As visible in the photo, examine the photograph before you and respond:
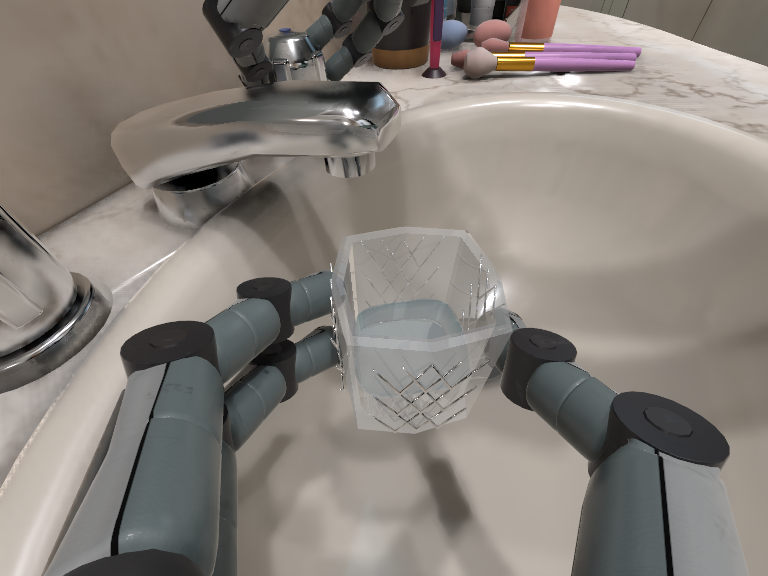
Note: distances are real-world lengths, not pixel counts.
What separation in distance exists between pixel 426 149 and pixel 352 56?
3.34 inches

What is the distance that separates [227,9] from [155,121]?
0.062m

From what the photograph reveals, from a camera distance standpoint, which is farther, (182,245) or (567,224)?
(567,224)

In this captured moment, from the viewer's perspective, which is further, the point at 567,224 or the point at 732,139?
the point at 567,224

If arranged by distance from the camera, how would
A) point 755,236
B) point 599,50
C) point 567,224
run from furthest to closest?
point 599,50 > point 567,224 > point 755,236

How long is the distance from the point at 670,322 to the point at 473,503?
17.5 centimetres

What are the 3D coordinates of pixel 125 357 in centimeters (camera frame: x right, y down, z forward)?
(-5.1, 1.4, 6.7)

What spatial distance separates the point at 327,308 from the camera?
11.5 cm

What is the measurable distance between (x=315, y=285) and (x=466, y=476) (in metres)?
0.164

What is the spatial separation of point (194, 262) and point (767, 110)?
412mm

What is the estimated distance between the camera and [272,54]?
0.723ft

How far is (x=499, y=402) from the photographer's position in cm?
24.1

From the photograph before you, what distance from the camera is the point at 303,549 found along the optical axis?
0.493ft

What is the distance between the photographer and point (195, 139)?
0.141 metres

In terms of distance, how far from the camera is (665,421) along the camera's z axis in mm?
72

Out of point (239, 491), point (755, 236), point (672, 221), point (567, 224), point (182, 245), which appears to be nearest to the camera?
point (239, 491)

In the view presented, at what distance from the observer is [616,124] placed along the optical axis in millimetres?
259

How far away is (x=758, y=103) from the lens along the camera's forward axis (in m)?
0.268

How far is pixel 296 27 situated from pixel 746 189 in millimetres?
372

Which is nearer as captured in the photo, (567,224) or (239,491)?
(239,491)

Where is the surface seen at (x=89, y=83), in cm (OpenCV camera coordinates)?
(-16.5, -11.4, 19.0)

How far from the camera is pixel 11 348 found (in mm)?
123

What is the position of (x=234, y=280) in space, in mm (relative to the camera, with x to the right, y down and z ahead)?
(-75, -4, 171)
